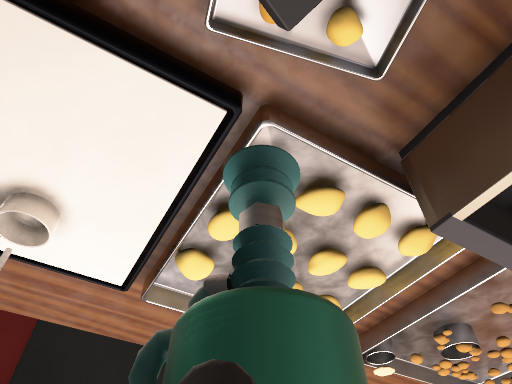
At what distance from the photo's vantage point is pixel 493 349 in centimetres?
115.4

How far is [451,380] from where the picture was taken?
4.140ft

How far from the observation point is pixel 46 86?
0.53 metres

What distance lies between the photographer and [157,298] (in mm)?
908

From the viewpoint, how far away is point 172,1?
0.51m

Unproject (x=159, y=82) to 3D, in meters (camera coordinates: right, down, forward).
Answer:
(-0.132, -0.150, 0.529)

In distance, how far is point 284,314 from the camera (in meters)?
0.07

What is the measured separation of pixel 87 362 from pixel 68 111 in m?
1.78

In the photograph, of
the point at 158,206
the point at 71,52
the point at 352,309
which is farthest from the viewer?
the point at 352,309

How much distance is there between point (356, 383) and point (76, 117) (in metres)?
0.59

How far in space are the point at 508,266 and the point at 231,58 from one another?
52.4cm

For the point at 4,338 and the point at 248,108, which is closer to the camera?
the point at 248,108

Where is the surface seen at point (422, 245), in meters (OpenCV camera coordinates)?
(0.336, 0.108, 0.779)

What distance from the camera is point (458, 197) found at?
0.52m

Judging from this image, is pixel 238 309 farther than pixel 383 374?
No

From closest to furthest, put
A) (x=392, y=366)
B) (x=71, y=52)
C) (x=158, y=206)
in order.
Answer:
1. (x=71, y=52)
2. (x=158, y=206)
3. (x=392, y=366)

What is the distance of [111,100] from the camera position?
0.55 meters

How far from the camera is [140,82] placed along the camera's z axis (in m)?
0.53

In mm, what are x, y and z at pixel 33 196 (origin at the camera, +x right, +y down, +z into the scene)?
(-383, 8, 666)

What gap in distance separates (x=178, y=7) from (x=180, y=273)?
1.926ft

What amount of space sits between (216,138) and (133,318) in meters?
0.68

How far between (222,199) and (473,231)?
0.42m

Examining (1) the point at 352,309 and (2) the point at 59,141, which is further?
(1) the point at 352,309
